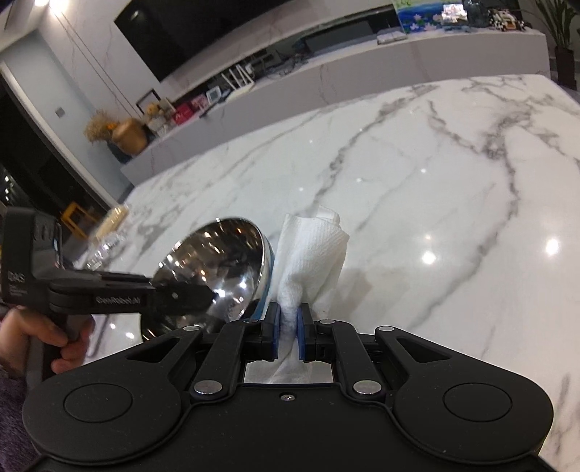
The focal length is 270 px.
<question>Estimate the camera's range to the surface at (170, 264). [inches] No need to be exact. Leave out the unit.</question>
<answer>10</answer>
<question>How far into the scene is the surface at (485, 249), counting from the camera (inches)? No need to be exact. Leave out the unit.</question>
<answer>6</answer>
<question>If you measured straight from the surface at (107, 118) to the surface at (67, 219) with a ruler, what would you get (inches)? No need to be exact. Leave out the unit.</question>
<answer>49</answer>
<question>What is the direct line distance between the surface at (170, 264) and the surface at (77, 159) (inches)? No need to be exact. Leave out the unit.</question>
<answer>112</answer>
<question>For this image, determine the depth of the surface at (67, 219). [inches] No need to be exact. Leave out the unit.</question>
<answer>90</answer>
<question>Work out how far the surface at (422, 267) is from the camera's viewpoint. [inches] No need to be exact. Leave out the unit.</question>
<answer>7</answer>
